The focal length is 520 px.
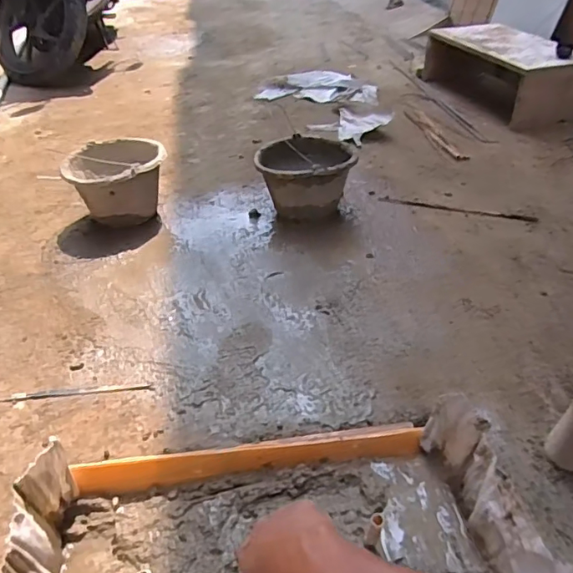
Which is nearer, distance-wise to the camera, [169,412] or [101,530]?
[101,530]

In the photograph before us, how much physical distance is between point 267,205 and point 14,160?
35.24 inches

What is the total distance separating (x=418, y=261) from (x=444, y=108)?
100.5 centimetres

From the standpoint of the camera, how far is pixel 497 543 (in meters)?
0.64

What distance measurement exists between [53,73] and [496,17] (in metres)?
2.07

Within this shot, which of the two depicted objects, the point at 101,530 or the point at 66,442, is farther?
the point at 66,442

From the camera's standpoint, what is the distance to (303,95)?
2.06m

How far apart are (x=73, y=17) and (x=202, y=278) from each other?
1649 millimetres

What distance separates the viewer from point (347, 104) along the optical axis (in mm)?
1912

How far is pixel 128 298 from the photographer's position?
1.08m

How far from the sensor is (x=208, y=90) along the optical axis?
216.7 cm

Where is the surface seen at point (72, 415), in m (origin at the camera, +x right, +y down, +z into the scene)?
(-0.350, 0.211, 0.853)

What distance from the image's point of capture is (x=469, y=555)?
0.68 metres

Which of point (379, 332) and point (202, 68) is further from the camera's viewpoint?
point (202, 68)

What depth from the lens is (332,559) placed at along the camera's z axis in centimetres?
36.2

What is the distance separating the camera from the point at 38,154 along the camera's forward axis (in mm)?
1701

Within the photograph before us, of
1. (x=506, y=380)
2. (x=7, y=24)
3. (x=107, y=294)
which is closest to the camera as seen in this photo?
(x=506, y=380)

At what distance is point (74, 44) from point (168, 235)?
4.560ft

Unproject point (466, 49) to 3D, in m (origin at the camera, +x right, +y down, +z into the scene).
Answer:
(0.668, -0.878, 1.936)

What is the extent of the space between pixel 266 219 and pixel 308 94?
95.5cm

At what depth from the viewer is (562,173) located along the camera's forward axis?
152.7 cm

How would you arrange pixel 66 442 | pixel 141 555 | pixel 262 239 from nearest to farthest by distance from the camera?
1. pixel 141 555
2. pixel 66 442
3. pixel 262 239

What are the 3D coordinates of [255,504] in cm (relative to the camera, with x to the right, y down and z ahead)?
(-4.5, 31.5, 75.2)
